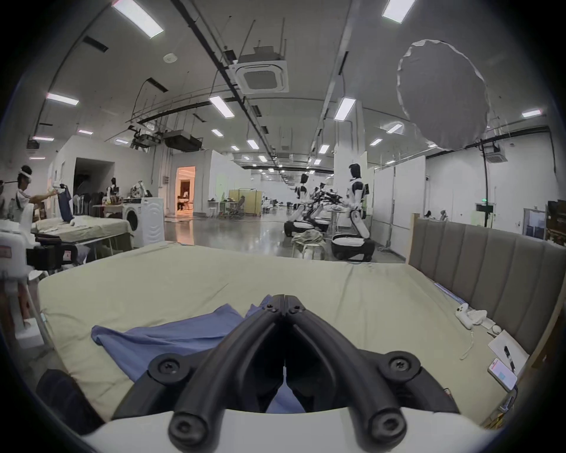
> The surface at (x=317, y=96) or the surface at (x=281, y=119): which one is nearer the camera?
The surface at (x=317, y=96).
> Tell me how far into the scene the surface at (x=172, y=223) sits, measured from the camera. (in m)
5.02 m.
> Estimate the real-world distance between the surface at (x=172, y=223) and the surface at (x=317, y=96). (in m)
7.12 m.
